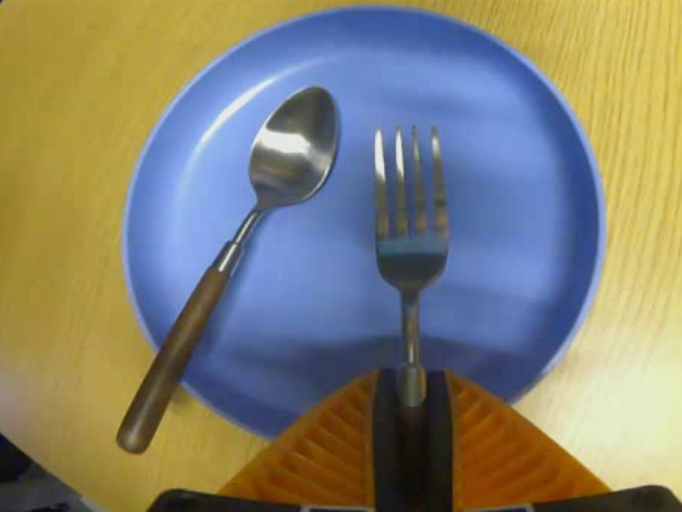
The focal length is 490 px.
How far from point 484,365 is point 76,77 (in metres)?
0.327

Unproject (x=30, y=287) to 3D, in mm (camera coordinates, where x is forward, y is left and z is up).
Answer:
(270, 203, -31)

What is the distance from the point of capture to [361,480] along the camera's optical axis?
0.311ft

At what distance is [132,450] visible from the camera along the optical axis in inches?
7.20

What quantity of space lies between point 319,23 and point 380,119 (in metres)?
0.062

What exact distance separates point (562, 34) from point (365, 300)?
176mm

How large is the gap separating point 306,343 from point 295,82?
0.140 meters

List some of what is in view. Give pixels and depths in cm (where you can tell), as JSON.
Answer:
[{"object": "spoon", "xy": [243, 232], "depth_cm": 21.5}, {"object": "blue plate", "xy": [495, 83], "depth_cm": 19.3}, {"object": "fork", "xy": [409, 232]}, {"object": "wooden table", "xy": [644, 24], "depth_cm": 18.5}]

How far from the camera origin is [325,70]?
219 mm

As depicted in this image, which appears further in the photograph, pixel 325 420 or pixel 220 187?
pixel 220 187

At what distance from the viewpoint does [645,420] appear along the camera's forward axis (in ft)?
0.551

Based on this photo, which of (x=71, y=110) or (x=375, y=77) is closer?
(x=375, y=77)

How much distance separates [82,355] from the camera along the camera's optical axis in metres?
0.251

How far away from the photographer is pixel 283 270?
217 mm

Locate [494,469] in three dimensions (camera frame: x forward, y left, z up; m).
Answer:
(0.095, -0.031, -0.056)

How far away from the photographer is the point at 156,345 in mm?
208

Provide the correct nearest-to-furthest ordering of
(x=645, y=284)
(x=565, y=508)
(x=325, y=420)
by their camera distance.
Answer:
1. (x=565, y=508)
2. (x=325, y=420)
3. (x=645, y=284)

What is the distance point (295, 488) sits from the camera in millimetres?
92
